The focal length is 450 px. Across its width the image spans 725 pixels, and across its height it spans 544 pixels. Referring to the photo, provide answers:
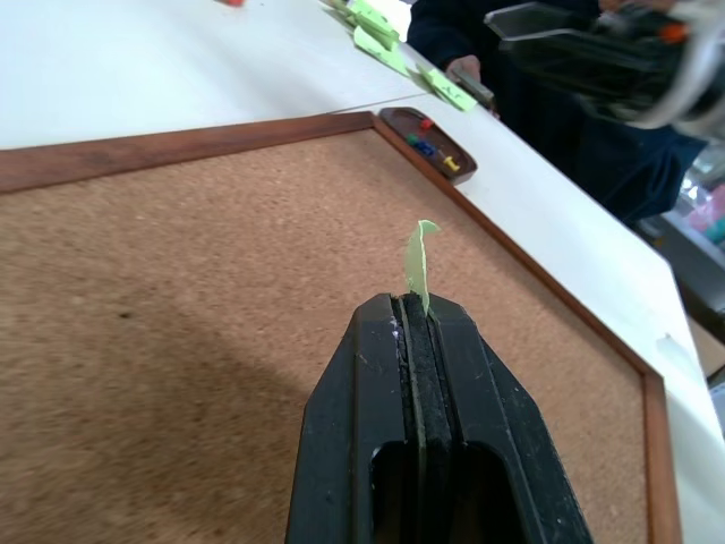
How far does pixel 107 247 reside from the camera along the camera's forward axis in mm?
145

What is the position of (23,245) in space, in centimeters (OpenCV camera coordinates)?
(-10.1, -0.9, 13.1)

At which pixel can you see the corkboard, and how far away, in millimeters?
(204, 295), 153 millimeters

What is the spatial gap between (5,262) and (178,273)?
4.8cm

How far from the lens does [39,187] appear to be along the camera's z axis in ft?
0.481

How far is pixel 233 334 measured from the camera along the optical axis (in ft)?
0.490

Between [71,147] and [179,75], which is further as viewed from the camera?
[179,75]

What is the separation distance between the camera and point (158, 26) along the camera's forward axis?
0.927 ft

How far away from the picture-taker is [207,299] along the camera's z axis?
0.153 metres

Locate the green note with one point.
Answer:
(420, 262)

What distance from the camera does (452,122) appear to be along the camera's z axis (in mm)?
508

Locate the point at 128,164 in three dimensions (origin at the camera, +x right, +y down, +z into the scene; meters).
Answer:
(-0.092, -0.043, 0.174)

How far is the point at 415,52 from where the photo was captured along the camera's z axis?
2.129 ft

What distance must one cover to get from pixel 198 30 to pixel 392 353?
0.326 metres

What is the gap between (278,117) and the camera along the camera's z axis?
28.3 centimetres

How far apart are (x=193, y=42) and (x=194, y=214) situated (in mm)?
181

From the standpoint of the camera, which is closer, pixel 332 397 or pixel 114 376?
pixel 332 397

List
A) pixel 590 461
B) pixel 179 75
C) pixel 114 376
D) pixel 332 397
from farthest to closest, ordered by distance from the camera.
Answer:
pixel 179 75, pixel 590 461, pixel 114 376, pixel 332 397

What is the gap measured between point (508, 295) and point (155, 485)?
0.222 metres
